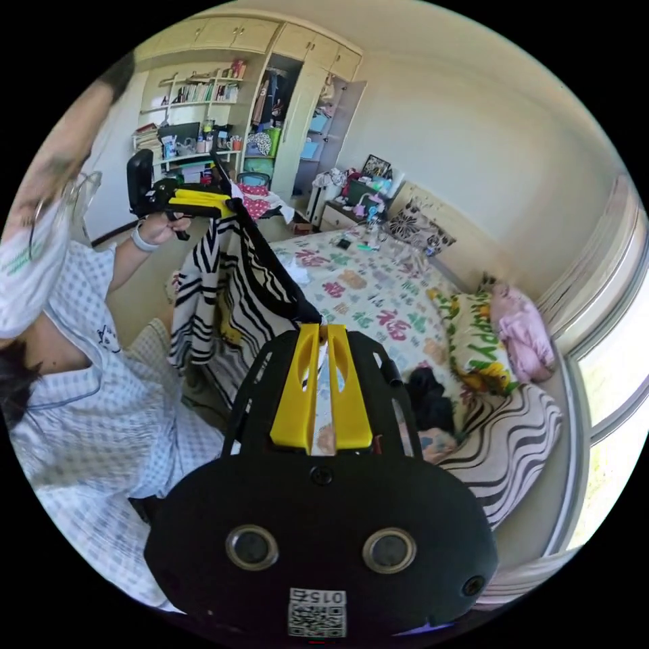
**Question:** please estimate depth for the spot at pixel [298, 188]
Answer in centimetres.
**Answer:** Roughly 246 centimetres.

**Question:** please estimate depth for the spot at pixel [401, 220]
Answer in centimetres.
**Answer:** Roughly 157 centimetres.

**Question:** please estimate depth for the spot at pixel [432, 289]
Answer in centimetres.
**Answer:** Roughly 133 centimetres.

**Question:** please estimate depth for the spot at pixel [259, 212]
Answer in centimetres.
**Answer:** Roughly 116 centimetres.

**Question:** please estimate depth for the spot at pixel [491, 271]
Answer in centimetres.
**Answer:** Roughly 137 centimetres.

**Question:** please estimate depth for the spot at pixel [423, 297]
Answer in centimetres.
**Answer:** Roughly 124 centimetres.

